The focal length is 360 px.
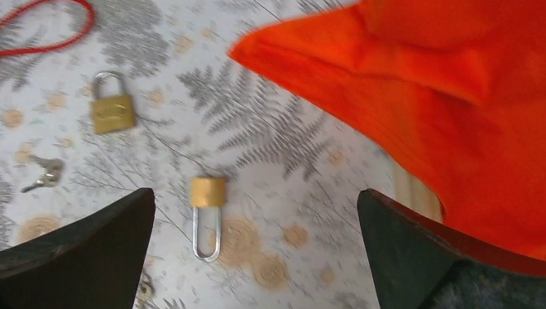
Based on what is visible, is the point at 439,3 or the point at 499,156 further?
the point at 499,156

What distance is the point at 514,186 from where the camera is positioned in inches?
13.09

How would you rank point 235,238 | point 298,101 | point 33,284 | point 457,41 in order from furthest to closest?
1. point 298,101
2. point 235,238
3. point 457,41
4. point 33,284

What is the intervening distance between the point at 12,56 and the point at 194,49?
175 millimetres

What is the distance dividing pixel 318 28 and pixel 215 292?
25.2 centimetres

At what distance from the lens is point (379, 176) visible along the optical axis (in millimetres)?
336

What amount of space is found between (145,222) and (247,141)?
0.202 meters

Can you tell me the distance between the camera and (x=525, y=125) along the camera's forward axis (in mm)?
326

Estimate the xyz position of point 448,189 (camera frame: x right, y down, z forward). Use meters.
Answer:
(0.138, 0.027, 0.287)

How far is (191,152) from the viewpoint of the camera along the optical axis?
0.328 metres

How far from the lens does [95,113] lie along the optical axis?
0.317m

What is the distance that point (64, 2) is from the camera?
34.1 cm

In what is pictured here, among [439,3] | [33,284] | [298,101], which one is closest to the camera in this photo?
[33,284]

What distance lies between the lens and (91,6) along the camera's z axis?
0.342 metres

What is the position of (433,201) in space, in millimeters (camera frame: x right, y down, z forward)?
(124, 37, 283)

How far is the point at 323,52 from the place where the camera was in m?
0.320

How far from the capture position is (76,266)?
8.4 centimetres

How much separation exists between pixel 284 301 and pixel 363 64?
21.9 cm

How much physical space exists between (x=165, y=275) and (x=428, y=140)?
0.248 meters

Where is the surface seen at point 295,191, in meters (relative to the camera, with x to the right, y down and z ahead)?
(0.020, 0.034, 0.329)

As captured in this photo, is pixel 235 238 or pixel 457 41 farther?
pixel 235 238

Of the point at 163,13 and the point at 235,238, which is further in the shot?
the point at 163,13

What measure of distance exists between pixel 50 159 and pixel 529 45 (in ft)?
1.300
